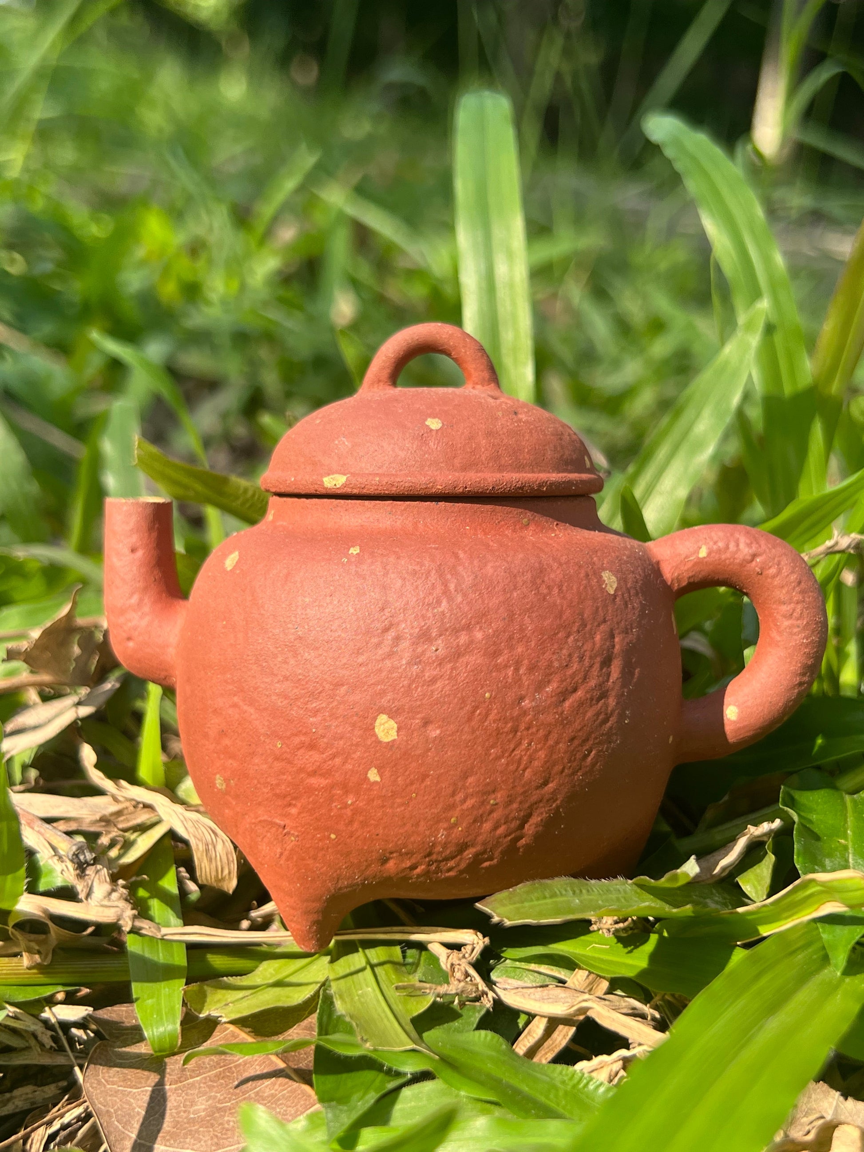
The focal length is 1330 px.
Tell me how wide the teapot spout is. Answer in a sentence. Answer: I'd put it at 12 mm.
Ranking the red clay teapot at (439, 652) and the green grass blade at (748, 287) by distance from the camera, which comes out farther? Answer in a sentence. Answer: The green grass blade is further away.
Can I get the width of the green grass blade at (748, 287)? Answer in a sentence. Answer: It's about 11 mm across.
More than 40 mm wide: is that true of the teapot handle at (773, 647)? Return a boolean. Answer: false
Quick check: width of the red clay teapot at (439, 652)? Tell me briefly. Answer: Around 97 mm, I'd say.
